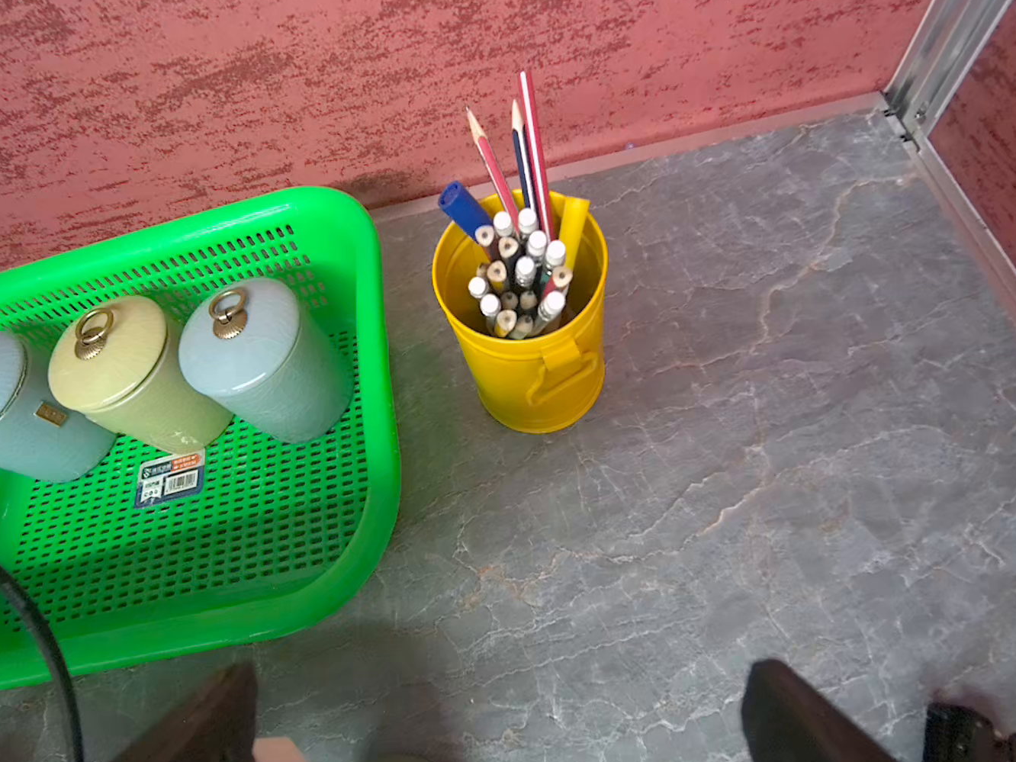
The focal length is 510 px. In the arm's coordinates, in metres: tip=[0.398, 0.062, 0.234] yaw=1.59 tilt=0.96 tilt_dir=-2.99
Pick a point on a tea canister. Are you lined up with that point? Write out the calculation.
Tea canister: pixel (258, 356)
Going straight down, the gripper lands at: (569, 694)
Error right in the picture ~ -0.166 m
Error up in the picture ~ 0.164 m
Picture right, in the arm's axes = (cos(yaw), sin(yaw)) = (cos(1.59), sin(1.59)) = (-0.019, 1.000)
Picture up, in the arm's axes = (-sin(yaw), cos(yaw)) = (-1.000, -0.019)
Move = error right * picture right + error up * picture up = -0.166 * (-0.019, 1.000) + 0.164 * (-1.000, -0.019) = (-0.161, -0.169) m
Target = tip + move = (0.398, 0.062) + (-0.161, -0.169) = (0.237, -0.107) m
Length of the move = sqrt((-0.161)**2 + (-0.169)**2) = 0.233 m
Lined up (within 0.02 m)? 0.233 >= 0.02, so no
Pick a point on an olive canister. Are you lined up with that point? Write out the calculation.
Olive canister: pixel (115, 375)
Going straight down, the gripper lands at: (569, 694)
Error right in the picture ~ -0.262 m
Error up in the picture ~ 0.161 m
Picture right, in the arm's axes = (cos(yaw), sin(yaw)) = (cos(1.59), sin(1.59)) = (-0.019, 1.000)
Picture up, in the arm's axes = (-sin(yaw), cos(yaw)) = (-1.000, -0.019)
Move = error right * picture right + error up * picture up = -0.262 * (-0.019, 1.000) + 0.161 * (-1.000, -0.019) = (-0.156, -0.265) m
Target = tip + move = (0.398, 0.062) + (-0.156, -0.265) = (0.242, -0.203) m
Length of the move = sqrt((-0.156)**2 + (-0.265)**2) = 0.308 m
Lined up (within 0.02 m)? 0.308 >= 0.02, so no
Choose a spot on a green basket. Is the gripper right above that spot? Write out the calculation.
Green basket: pixel (233, 566)
Going straight down, the gripper lands at: (569, 694)
Error right in the picture ~ -0.222 m
Error up in the picture ~ 0.070 m
Picture right, in the arm's axes = (cos(yaw), sin(yaw)) = (cos(1.59), sin(1.59)) = (-0.019, 1.000)
Picture up, in the arm's axes = (-sin(yaw), cos(yaw)) = (-1.000, -0.019)
Move = error right * picture right + error up * picture up = -0.222 * (-0.019, 1.000) + 0.070 * (-1.000, -0.019) = (-0.066, -0.223) m
Target = tip + move = (0.398, 0.062) + (-0.066, -0.223) = (0.332, -0.161) m
Length of the move = sqrt((-0.066)**2 + (-0.223)**2) = 0.233 m
Lined up (within 0.02 m)? 0.233 >= 0.02, so no
